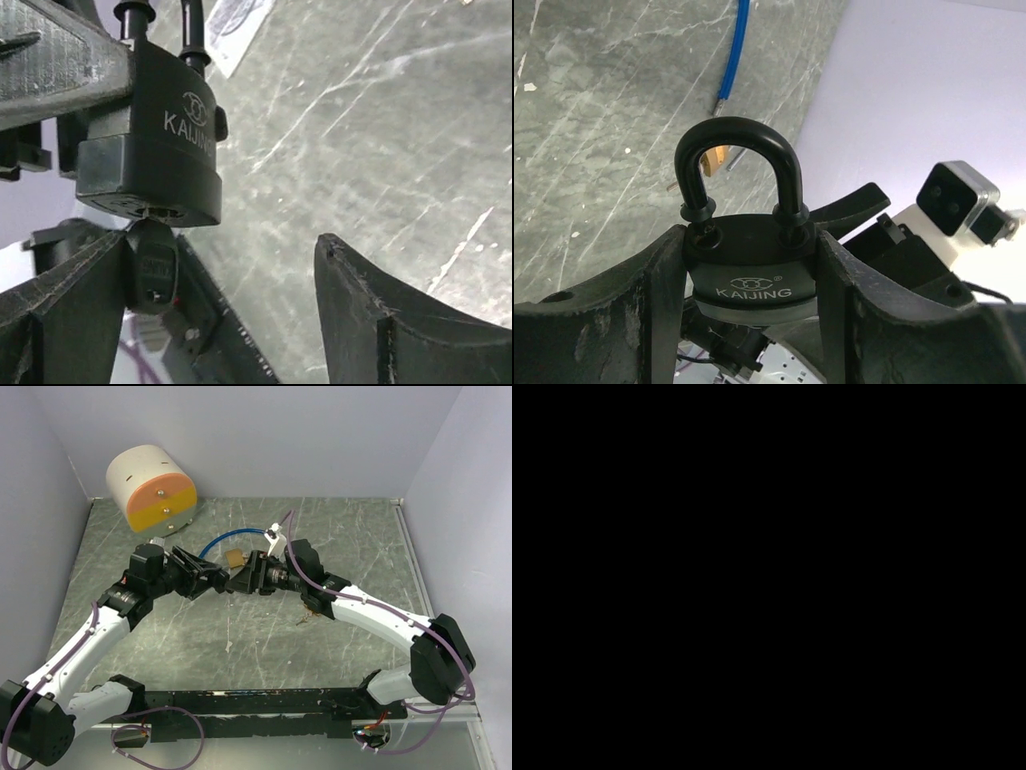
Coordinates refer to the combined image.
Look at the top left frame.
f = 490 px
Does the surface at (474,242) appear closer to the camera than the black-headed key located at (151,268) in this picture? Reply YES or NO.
NO.
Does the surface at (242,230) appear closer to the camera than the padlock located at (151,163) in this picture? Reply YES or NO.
NO.
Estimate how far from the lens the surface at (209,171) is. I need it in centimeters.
15.3 cm.
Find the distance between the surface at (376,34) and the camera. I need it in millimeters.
361 mm.
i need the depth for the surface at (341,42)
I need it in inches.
15.2 in.
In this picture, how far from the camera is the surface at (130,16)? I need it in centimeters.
14.2 cm.
